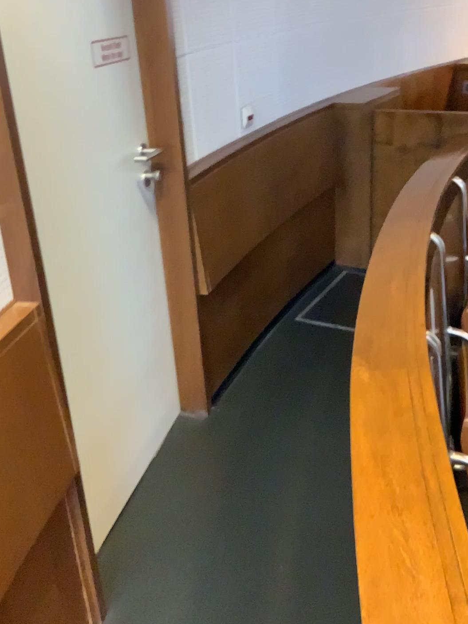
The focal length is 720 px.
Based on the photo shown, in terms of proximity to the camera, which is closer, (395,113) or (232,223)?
(232,223)

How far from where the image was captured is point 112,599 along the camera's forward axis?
6.22ft

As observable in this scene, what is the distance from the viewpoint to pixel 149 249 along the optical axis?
2316 mm

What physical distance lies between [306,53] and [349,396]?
244cm

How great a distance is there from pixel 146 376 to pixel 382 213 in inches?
71.9

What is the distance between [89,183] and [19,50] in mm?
453

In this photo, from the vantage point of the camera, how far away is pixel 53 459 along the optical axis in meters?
1.52

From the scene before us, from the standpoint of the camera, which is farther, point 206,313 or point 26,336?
point 206,313

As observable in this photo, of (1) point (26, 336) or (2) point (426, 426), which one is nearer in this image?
(2) point (426, 426)

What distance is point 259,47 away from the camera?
291 cm

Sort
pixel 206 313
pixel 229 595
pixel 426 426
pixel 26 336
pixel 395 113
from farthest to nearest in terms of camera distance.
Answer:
pixel 395 113
pixel 206 313
pixel 229 595
pixel 26 336
pixel 426 426

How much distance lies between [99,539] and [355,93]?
2.76 metres

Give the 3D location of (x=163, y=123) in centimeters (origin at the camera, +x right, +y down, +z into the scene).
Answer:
(-22, -57, 217)

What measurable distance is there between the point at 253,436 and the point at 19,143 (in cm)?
135

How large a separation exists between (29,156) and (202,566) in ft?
3.81

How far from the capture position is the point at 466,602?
856mm

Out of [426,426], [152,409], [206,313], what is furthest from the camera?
[206,313]

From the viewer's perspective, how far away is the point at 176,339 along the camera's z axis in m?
2.54

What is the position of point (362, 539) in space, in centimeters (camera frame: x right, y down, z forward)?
(17, 30, 97)

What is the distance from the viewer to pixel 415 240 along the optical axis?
6.28 feet

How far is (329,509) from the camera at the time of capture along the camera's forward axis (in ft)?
7.08

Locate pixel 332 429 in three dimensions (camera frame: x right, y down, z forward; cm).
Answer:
(35, 41, 252)

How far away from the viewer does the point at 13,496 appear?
1359 millimetres
